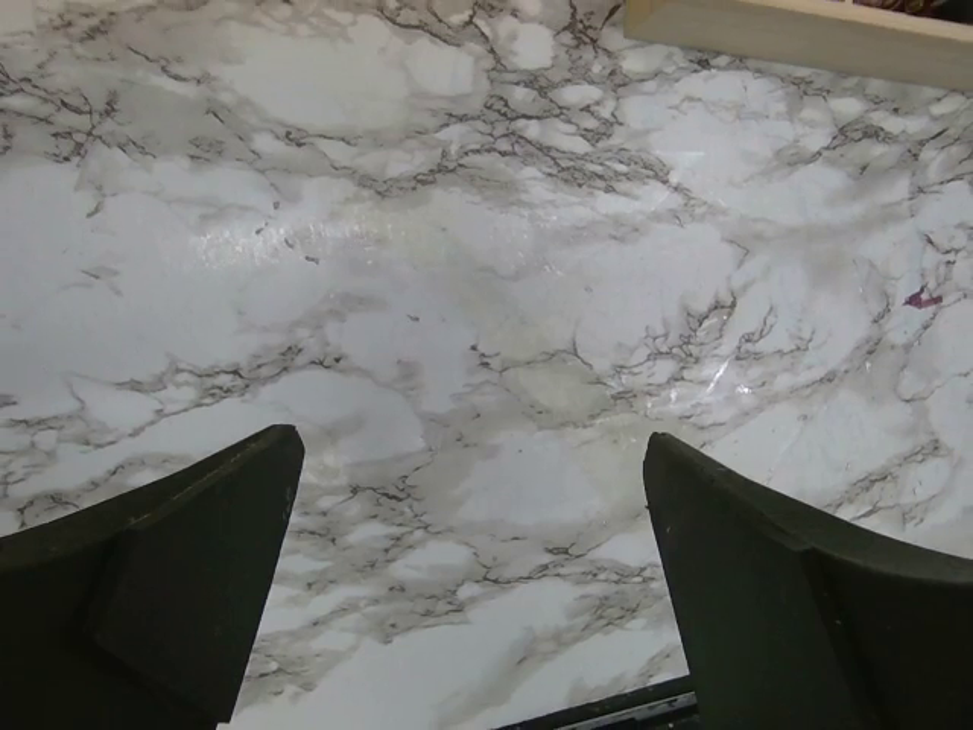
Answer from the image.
Projected onto the approach axis, the distance from the fingertips to the wooden divided box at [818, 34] comes to 210 mm.
In the left-right direction, the wooden divided box is displaced from the claw by 156 mm to the right.
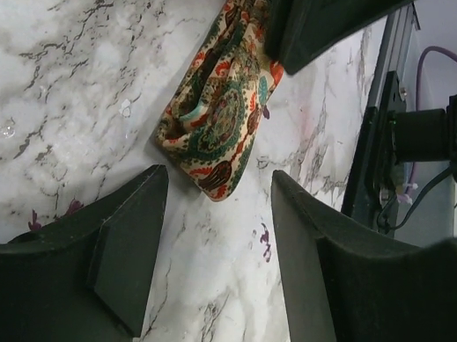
Projected onto the approach axis, the distance from the fingertips to the cloth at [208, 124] comes to 17 mm.
In the left-right direction, the cloth is displaced from the claw by 3 mm to the left.
